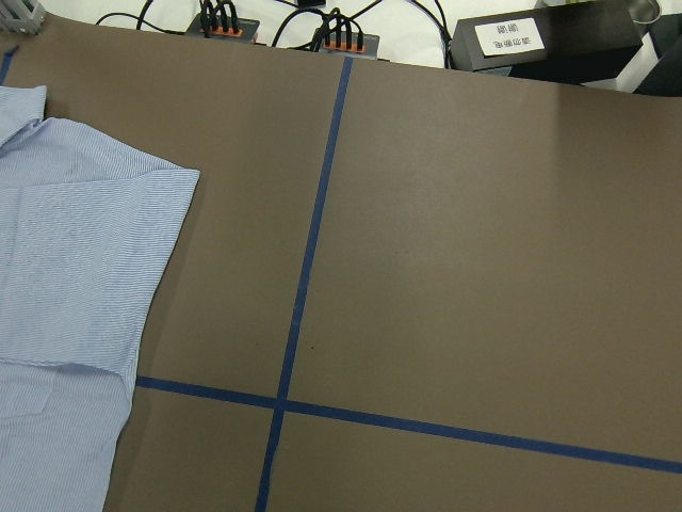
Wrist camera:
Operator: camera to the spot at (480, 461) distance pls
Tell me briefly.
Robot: The spot at (480, 461) sits 451 mm from the camera.
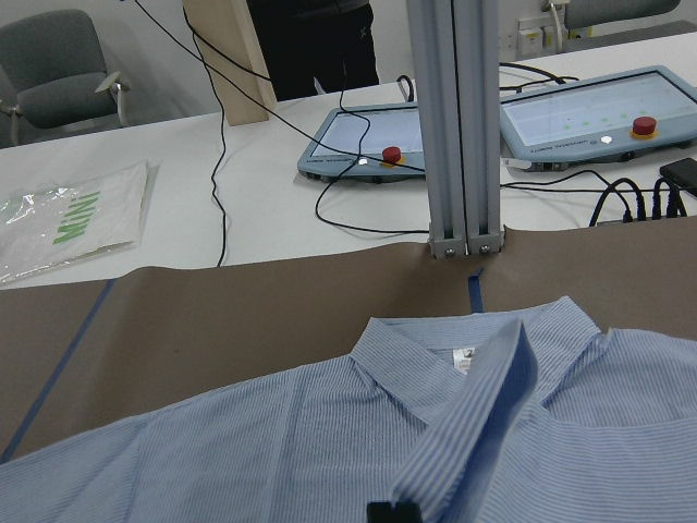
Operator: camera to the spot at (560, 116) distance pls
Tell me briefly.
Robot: The spot at (560, 116) sits 798 mm from the camera.
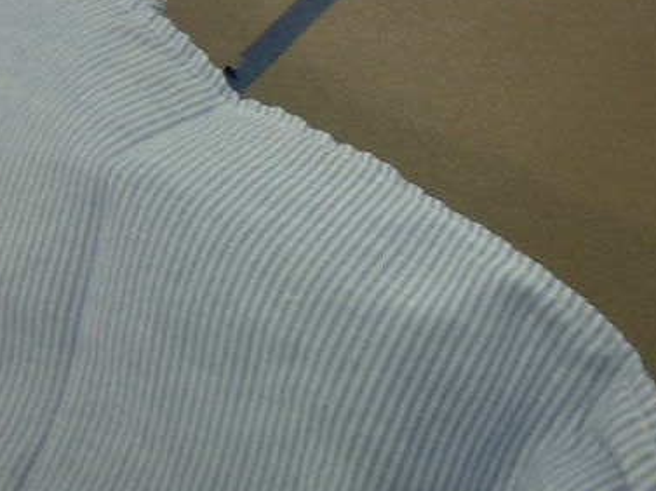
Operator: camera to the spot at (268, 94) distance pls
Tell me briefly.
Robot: The spot at (268, 94) sits 223 mm from the camera.
